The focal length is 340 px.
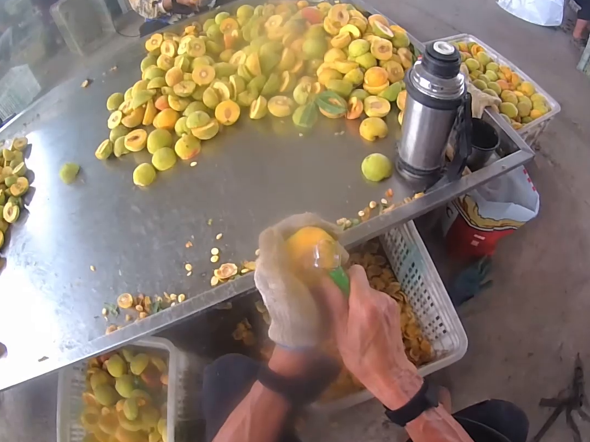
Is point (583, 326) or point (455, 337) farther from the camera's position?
point (583, 326)

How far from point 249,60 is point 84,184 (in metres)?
0.557

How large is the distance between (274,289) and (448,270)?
79.0 cm

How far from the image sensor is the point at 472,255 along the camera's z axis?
967mm

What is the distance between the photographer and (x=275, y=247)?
13.05 inches

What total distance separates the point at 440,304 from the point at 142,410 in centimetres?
72.4

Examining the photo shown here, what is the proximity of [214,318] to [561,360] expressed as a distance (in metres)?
1.139

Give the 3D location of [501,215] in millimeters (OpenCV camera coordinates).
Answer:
(570, -21, 805)

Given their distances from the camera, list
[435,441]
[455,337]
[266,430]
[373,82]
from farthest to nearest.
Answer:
[373,82] → [455,337] → [266,430] → [435,441]

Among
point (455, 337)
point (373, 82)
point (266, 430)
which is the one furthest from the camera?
point (373, 82)

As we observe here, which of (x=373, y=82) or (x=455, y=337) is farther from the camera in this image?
(x=373, y=82)

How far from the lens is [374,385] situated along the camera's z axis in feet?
1.053

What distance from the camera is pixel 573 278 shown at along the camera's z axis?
0.926m

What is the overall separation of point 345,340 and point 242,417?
0.155 metres

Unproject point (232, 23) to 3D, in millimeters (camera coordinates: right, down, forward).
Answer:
(-232, -707, 1036)

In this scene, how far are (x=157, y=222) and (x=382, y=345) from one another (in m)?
0.547

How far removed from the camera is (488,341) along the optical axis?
851 mm

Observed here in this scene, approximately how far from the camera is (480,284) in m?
0.933

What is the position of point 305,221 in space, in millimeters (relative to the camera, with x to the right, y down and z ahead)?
(11, 0, 348)

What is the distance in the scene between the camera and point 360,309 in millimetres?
327

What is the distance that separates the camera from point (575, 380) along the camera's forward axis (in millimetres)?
729

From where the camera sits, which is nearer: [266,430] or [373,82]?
[266,430]

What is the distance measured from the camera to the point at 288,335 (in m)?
0.332
